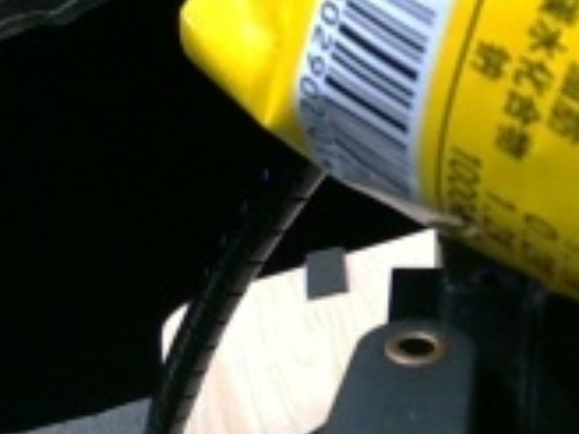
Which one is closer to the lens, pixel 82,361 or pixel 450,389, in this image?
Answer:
pixel 450,389
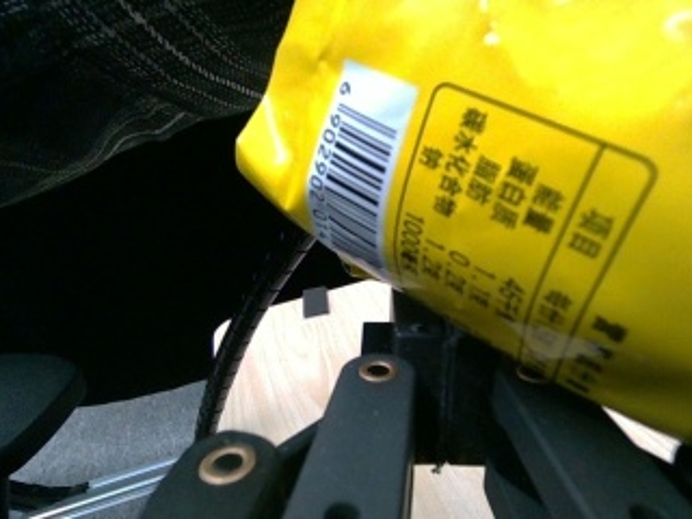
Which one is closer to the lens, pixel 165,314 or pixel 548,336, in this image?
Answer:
pixel 548,336
